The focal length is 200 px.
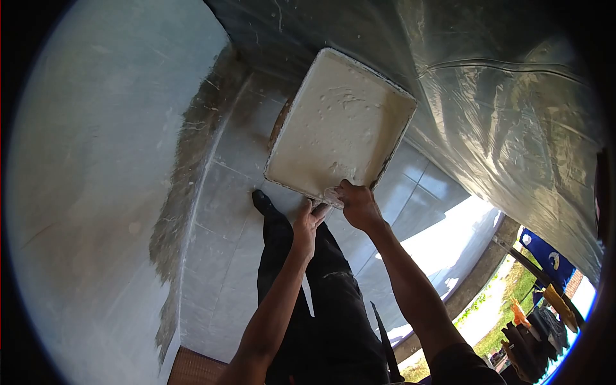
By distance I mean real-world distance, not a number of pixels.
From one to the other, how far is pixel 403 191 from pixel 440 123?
28.14 inches

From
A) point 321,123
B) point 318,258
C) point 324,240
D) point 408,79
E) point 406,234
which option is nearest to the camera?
point 408,79

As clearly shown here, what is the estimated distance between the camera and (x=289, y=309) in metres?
0.35

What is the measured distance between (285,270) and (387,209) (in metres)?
0.97

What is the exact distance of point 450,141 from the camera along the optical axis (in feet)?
1.68

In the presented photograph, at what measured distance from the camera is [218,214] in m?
1.04

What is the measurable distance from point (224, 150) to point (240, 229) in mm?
450

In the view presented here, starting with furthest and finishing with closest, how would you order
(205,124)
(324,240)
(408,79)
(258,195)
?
(258,195) → (324,240) → (205,124) → (408,79)

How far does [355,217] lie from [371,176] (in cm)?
15.9

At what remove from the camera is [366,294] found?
1331 mm

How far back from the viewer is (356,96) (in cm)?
43.8

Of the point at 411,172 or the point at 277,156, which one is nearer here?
the point at 277,156

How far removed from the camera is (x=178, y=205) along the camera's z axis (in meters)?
0.73

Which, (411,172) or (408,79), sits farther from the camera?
(411,172)

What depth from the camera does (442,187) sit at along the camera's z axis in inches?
42.96

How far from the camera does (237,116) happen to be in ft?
2.88

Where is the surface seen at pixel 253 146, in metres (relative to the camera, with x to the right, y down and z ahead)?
(-0.269, -0.254, 0.936)

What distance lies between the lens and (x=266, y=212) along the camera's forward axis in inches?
38.42

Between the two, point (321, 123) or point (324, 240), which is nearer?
point (321, 123)

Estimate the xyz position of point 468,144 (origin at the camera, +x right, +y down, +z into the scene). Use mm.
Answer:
(493, -162, 435)

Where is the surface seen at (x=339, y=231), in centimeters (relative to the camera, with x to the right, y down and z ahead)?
(18.5, 20.1, 113.0)

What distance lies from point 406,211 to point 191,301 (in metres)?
1.82

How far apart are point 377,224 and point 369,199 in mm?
53
